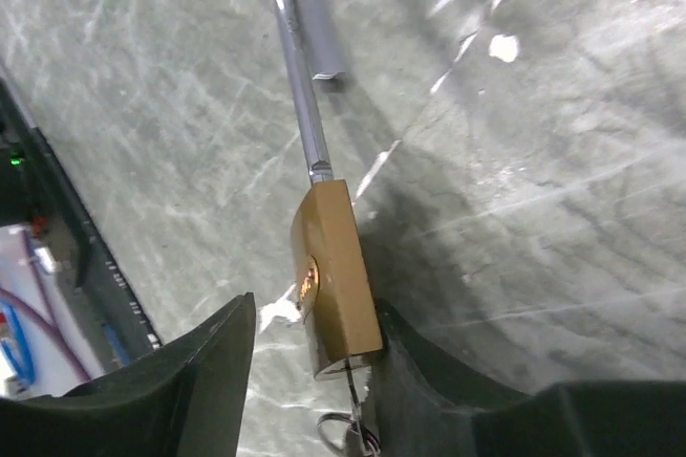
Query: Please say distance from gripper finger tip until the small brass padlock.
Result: About 38 mm straight-line.
